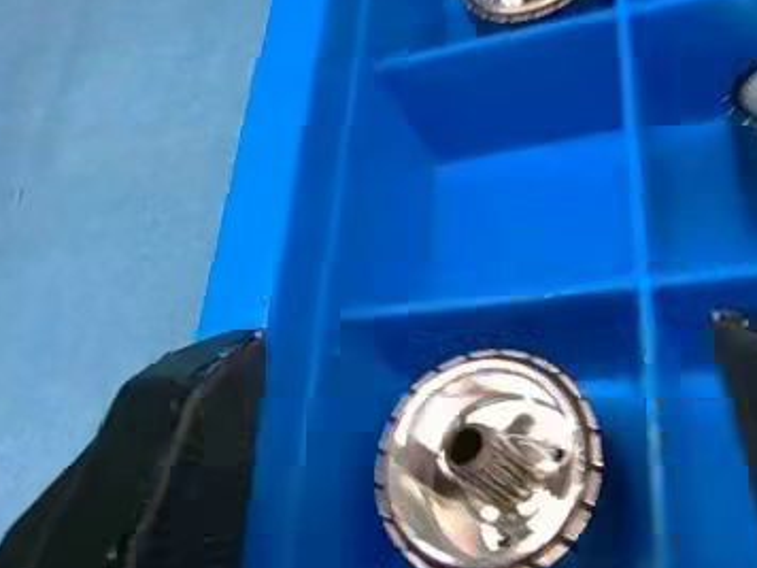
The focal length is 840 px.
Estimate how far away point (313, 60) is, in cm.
15.4
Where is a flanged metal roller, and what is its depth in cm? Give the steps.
Location: (490, 471)
Edges: (375, 475), (604, 475)
Apparent size = 604 - 375 = 229 px
Actual size: about 3.5 cm
Distance from the camera = focal length * actual size / apparent size = 840 * 3.5 / 229 = 12.8 cm
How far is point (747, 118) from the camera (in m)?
0.145
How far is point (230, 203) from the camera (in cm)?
14.3
